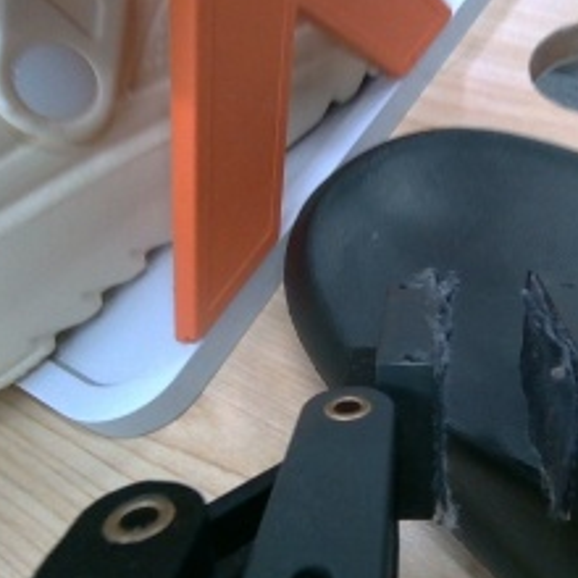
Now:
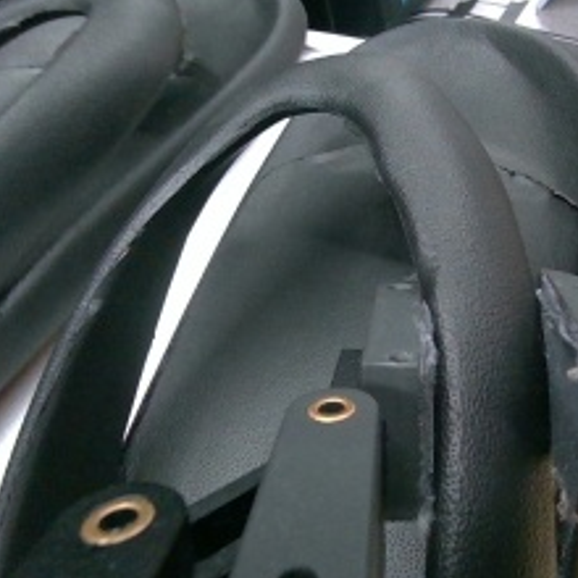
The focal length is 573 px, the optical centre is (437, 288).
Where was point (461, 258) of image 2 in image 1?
moved
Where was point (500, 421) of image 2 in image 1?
moved
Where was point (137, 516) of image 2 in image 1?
on the gripper
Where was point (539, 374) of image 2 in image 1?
on the gripper
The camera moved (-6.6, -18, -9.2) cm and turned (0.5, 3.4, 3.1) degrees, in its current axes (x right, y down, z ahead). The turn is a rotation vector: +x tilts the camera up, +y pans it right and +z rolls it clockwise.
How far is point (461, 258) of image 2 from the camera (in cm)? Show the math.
Match in image 1: it moved, so can't triangulate
Depth by eye ≈ 8.9 cm
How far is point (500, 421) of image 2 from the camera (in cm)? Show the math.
Match in image 1: it moved, so can't triangulate
Depth by eye ≈ 7.9 cm
